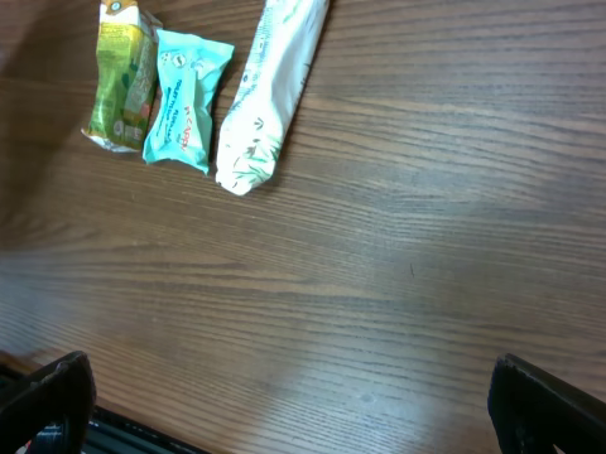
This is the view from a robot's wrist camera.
The alignment correction needed for the yellow-green packet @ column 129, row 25 in the gripper frame is 14.5 cm to the left and 8.3 cm up.
Moving straight along its axis, the tool tip reaches the level of the white squeeze tube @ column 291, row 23 after 29.6 cm.
The forward distance from the fingertips along the gripper's axis to the yellow-green packet is 33.1 cm.
